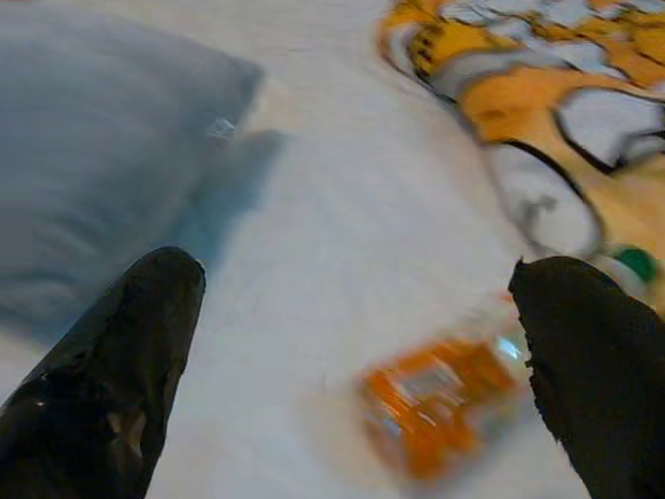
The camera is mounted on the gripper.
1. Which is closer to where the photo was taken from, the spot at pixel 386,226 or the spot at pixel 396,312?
The spot at pixel 396,312.
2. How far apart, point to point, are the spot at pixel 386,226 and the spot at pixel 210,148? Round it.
14 centimetres.
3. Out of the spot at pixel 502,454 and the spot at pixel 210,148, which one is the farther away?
The spot at pixel 210,148.
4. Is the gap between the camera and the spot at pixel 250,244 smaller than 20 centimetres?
No.
